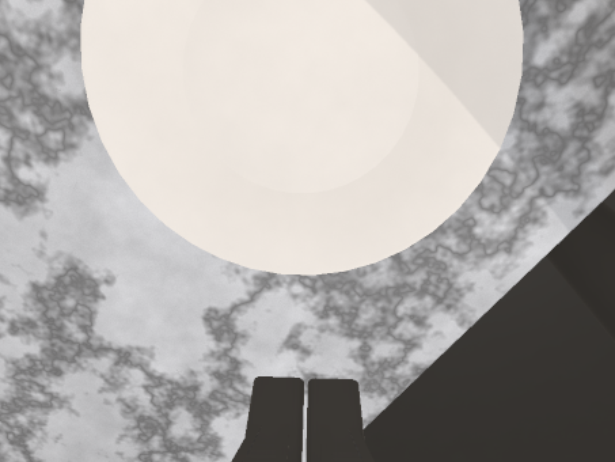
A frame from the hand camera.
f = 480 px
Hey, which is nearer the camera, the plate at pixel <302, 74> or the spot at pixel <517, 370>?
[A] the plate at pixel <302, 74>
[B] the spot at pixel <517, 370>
A
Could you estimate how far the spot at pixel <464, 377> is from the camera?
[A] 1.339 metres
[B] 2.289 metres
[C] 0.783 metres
A
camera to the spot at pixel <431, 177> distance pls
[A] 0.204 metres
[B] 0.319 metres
B
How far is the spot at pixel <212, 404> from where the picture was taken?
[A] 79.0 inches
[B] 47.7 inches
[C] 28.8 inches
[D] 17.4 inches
D
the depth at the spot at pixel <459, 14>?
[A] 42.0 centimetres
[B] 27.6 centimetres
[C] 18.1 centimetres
B
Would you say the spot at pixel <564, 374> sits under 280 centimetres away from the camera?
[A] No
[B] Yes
B
